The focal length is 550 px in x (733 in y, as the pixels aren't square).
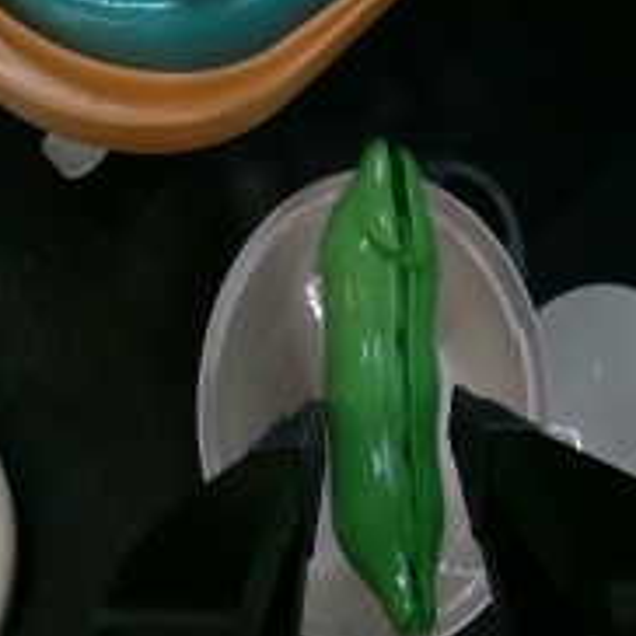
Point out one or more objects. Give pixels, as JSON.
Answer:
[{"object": "white pot", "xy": [246, 431]}, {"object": "pea", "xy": [389, 382]}]

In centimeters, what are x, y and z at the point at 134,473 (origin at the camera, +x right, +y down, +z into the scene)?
(-6.8, 4.4, 20.9)

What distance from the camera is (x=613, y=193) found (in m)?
0.242

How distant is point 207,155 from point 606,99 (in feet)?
0.597

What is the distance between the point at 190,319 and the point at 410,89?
118 millimetres

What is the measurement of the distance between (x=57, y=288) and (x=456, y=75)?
17.7cm

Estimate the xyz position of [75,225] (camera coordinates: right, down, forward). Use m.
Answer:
(-0.092, -0.026, 0.219)

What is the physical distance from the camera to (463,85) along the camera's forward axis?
0.793 feet

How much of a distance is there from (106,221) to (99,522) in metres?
0.085

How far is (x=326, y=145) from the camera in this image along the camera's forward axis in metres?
0.232

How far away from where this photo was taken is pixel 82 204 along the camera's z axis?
220 mm

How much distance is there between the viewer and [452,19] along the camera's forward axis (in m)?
0.245

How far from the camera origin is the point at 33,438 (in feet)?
0.678

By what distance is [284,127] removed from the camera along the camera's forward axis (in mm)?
231

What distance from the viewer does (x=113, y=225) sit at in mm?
220
